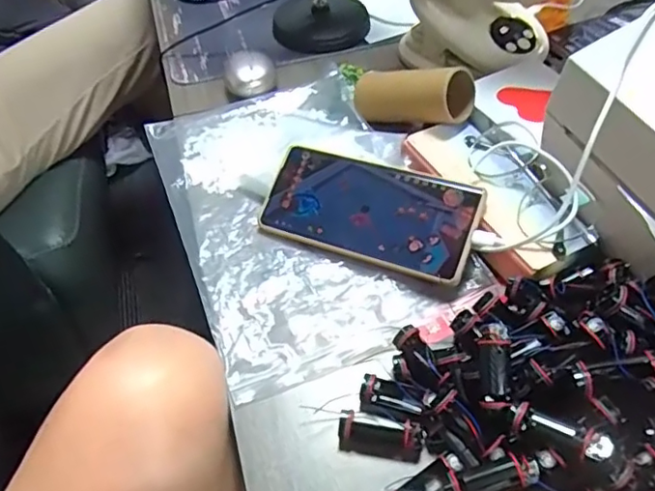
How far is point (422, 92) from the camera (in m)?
0.466
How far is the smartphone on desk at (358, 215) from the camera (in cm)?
43.3
